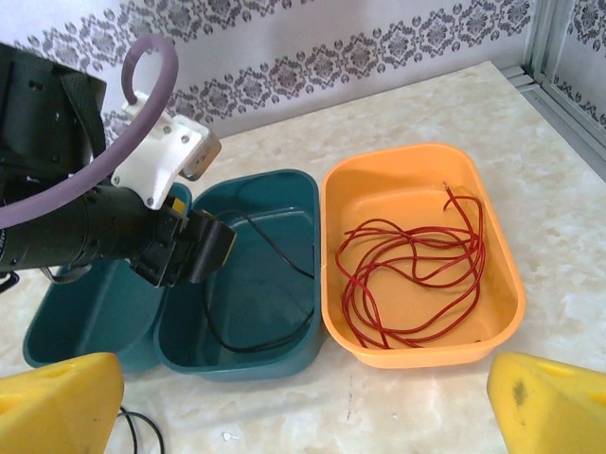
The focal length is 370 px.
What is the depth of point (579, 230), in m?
0.379
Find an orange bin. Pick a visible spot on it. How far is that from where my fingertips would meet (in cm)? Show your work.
Where the fingertips would meet: pixel (305, 371), depth: about 9.3 cm
Orange bin: pixel (394, 184), depth: about 46.0 cm
Forward = object depth - fingertip depth = 46.0 - 9.3 = 36.7 cm
Right of the fingertips: about 11.2 cm
Down from the fingertips: about -9.2 cm
Straight-line distance = sqrt(forward^2 + right^2 + down^2) = sqrt(36.7^2 + 11.2^2 + (-9.2)^2) = 39.5 cm
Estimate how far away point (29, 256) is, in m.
0.206
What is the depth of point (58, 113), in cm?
19.9
